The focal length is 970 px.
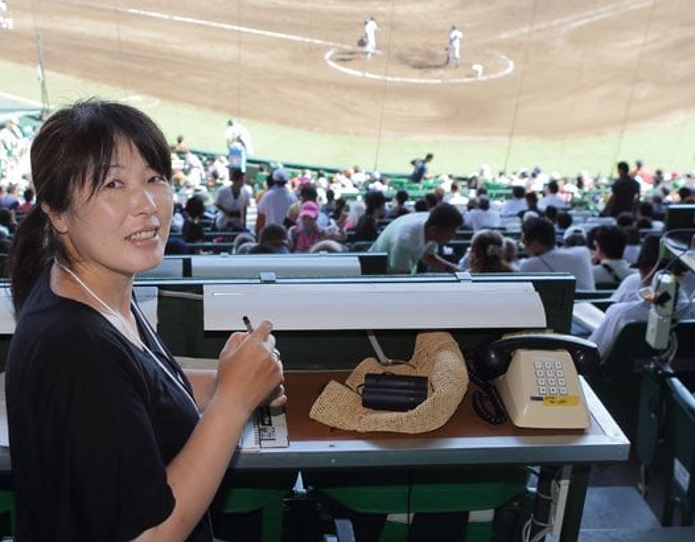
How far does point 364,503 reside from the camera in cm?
261

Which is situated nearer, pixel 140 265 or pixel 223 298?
pixel 140 265

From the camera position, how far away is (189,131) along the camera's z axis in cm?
2161

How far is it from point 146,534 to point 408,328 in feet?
3.76

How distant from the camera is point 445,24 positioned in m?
25.4

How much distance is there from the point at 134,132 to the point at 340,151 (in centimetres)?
1958

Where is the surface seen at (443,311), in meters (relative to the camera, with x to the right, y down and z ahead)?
(0.24, 0.10, 2.45)

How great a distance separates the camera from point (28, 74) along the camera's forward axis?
23587mm

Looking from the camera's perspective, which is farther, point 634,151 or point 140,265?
point 634,151

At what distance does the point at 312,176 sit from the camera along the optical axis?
60.9 ft

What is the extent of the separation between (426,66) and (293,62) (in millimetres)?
3254

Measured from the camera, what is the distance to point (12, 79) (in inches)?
915

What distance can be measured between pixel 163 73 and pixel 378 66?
528 cm

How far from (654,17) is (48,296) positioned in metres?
27.2

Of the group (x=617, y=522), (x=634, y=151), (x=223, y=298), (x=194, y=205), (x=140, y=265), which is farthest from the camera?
(x=634, y=151)

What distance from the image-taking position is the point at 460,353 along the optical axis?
2557 millimetres

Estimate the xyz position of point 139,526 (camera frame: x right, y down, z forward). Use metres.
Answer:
(-0.30, 0.37, 1.39)

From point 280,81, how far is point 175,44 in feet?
10.5

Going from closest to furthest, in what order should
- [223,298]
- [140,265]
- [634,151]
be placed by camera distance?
[140,265]
[223,298]
[634,151]

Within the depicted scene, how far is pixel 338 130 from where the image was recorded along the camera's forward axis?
71.7 feet

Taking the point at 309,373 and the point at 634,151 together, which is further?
the point at 634,151

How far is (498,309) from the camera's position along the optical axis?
2.49 m

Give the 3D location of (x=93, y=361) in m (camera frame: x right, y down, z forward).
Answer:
(-0.36, 0.13, 1.39)
